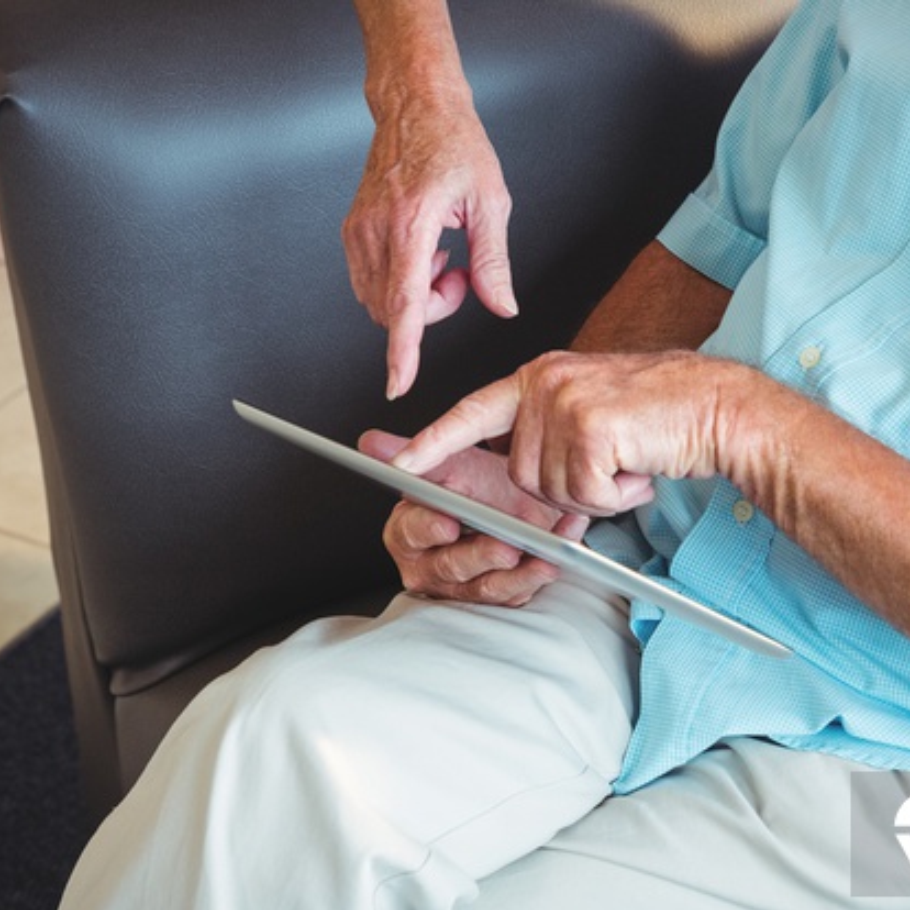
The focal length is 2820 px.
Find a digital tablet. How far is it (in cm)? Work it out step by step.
Pixel: (517, 533)
Edges: (236, 405), (790, 651)
Apparent size = √((790 - 236)² + (651 - 405)²) = 606 px
Physical size ≈ 23.5 cm
Depth = focal length × physical size / apparent size = 2820 × 23.5 / 606 = 109.4 cm
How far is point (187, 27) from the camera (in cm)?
130.0
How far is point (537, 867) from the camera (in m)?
1.179
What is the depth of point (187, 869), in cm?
113.7
